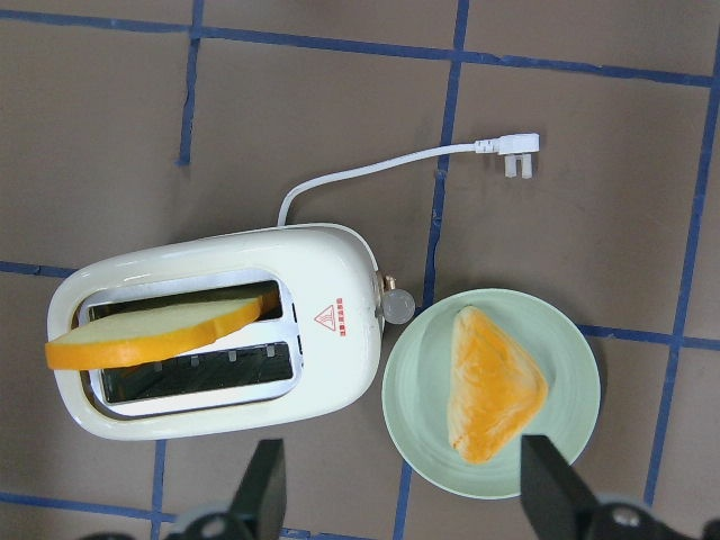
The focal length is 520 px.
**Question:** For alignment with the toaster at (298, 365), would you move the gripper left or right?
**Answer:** left

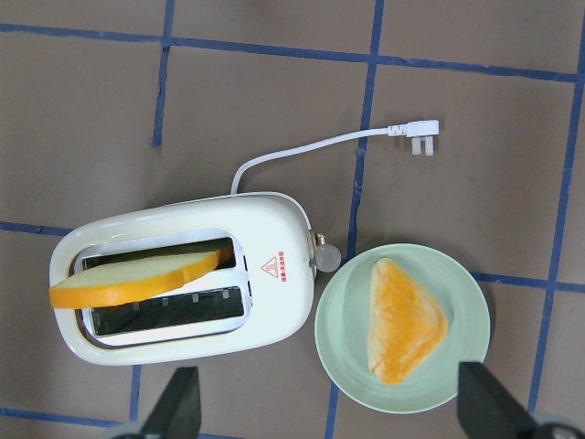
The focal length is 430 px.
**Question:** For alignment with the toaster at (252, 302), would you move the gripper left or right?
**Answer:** left

